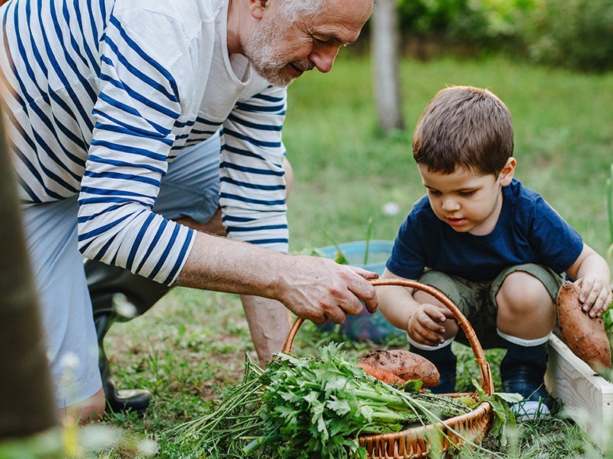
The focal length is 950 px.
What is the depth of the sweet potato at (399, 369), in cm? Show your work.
Opposite edges: (358, 364), (439, 373)
True size: about 20.6 cm
Size in the image = sqrt((439 - 358)^2 + (373 - 364)^2) = 81 px
Distance from the camera = focal length * true size / size in the image = 950 * 20.6 / 81 = 241.6 cm
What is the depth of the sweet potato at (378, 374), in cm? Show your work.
Opposite edges: (358, 363), (401, 384)
True size: about 12.0 cm
Size in the image = sqrt((401 - 358)^2 + (384 - 363)^2) = 48 px
Distance from the camera = focal length * true size / size in the image = 950 * 12.0 / 48 = 237.5 cm
